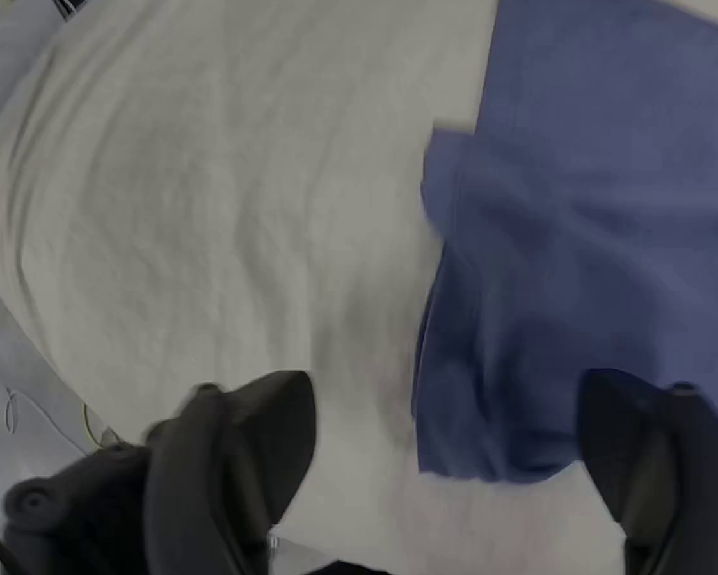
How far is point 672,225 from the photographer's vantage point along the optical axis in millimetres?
128

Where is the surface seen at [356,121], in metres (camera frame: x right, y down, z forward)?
(-0.004, -0.091, 0.189)

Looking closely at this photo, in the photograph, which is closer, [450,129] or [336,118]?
[450,129]

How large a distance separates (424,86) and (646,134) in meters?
0.136

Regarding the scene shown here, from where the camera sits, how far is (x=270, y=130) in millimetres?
202

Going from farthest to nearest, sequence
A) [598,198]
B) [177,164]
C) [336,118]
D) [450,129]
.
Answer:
[177,164]
[336,118]
[450,129]
[598,198]

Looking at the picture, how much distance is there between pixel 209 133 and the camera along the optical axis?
21.5cm

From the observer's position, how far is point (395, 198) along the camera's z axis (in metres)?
0.170

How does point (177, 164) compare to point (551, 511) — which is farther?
point (177, 164)

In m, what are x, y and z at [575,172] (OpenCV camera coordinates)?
(0.105, -0.054, 0.148)

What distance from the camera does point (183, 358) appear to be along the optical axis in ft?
0.576

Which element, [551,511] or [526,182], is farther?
[526,182]

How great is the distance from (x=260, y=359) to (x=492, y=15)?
261mm

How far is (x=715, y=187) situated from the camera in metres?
0.123

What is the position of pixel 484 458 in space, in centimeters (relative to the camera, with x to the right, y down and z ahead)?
(4.5, 7.0, 13.0)

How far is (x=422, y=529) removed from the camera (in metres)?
0.133

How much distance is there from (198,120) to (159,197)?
0.197 ft

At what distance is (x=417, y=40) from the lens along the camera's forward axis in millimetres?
198

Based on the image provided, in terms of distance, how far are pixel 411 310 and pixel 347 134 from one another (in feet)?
0.338

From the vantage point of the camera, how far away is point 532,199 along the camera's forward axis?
148 millimetres

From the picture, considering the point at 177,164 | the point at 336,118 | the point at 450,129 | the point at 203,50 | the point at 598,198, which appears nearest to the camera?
the point at 598,198

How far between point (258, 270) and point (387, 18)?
0.647ft

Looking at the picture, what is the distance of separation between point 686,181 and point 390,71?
18.7cm
